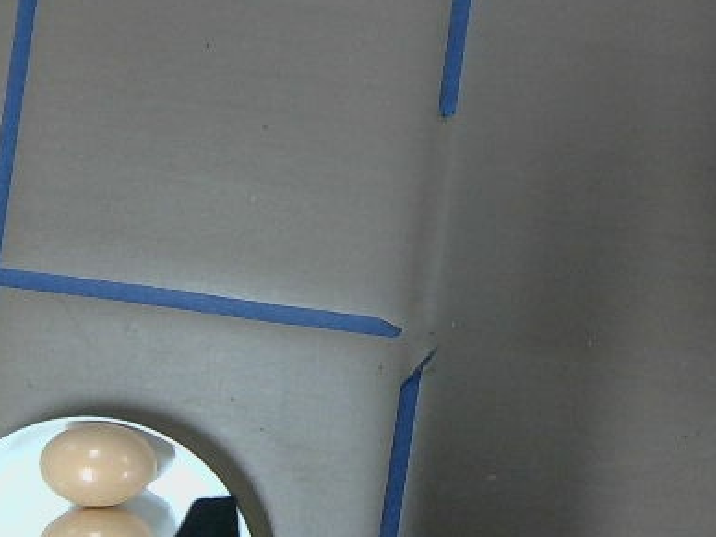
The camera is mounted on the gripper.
- pixel (82,318) distance from the plate at (2,495): 10cm
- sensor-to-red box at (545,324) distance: not visible
- pixel (663,456) distance to camera: 45cm
